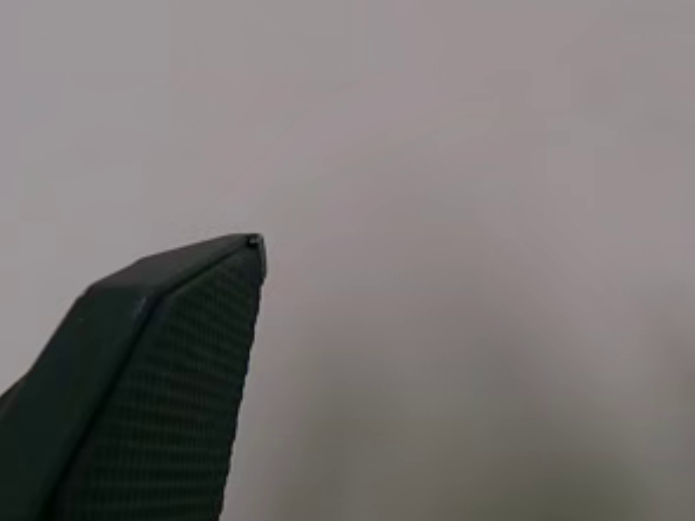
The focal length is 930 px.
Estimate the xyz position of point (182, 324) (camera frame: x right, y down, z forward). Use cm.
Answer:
(-1.4, 0.5, 8.1)

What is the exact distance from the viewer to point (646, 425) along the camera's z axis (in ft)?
0.56

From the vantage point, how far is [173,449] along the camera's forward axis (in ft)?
0.26

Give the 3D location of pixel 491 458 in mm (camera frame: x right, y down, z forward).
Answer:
(26, 35, 165)

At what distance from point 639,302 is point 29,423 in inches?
5.56

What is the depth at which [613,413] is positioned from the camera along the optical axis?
17.1cm

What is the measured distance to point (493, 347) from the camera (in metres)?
0.18

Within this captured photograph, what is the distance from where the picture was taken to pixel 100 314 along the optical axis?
0.08 m

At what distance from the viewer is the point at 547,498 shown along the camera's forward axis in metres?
0.16

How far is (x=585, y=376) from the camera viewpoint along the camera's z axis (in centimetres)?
17.5

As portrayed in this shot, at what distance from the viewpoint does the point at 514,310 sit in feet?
0.60

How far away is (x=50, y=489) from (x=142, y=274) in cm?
2.6

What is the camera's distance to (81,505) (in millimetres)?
66

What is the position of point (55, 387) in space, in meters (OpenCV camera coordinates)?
(-0.021, 0.009, 0.070)
